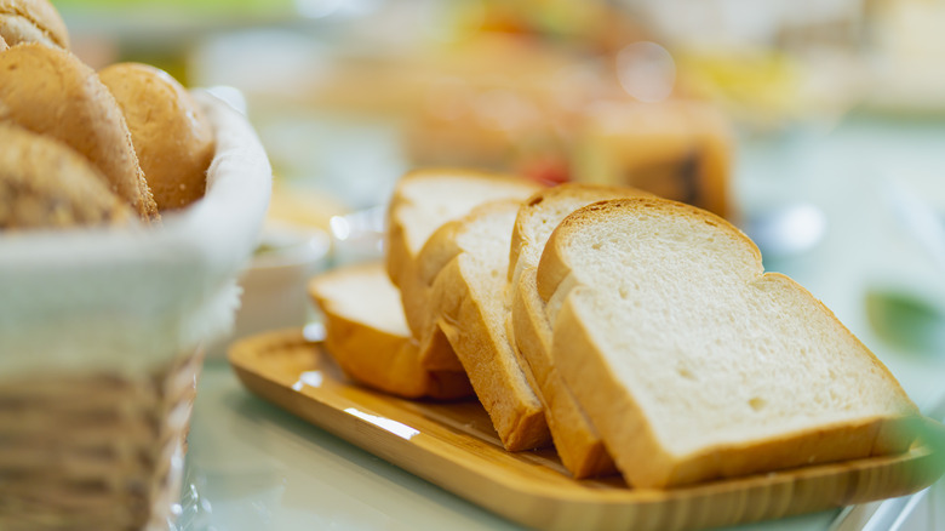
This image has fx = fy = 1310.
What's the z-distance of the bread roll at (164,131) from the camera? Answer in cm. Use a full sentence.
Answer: The bread roll at (164,131) sits 40.4 cm from the camera.
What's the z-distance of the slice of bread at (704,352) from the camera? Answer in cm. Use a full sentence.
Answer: The slice of bread at (704,352) sits 38.2 cm from the camera.
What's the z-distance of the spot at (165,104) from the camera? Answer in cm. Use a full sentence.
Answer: The spot at (165,104) sits 40.8 cm from the camera.
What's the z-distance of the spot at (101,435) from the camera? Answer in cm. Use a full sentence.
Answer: The spot at (101,435) sits 31.1 cm from the camera.
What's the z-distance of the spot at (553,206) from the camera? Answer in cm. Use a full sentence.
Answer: The spot at (553,206) sits 45.7 cm from the camera.
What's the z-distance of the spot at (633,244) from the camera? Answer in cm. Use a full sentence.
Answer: The spot at (633,244) sits 41.7 cm from the camera.
